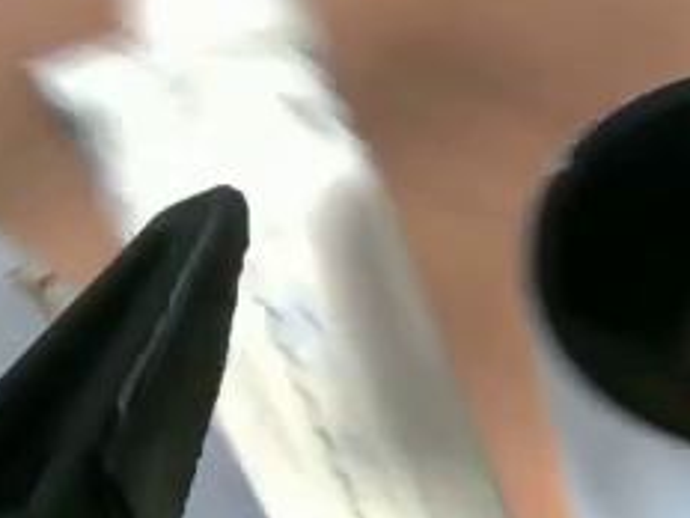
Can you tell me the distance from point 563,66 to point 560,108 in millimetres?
38

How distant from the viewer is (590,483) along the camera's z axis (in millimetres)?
297

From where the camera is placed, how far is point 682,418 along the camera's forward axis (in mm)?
252

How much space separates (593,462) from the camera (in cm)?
28.0

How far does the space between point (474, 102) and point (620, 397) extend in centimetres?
39.2

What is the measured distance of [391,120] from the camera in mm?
637

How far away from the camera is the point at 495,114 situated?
0.612 meters

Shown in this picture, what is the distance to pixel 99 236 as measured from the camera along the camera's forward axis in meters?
0.653

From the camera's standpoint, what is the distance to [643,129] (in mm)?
312

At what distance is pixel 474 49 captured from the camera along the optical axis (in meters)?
0.655

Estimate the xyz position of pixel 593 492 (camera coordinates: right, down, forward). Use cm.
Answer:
(7.9, 7.5, 30.1)

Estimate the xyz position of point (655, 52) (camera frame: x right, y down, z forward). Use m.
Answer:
(0.200, -0.135, 0.601)

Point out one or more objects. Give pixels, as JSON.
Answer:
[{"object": "knife", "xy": [343, 424]}]
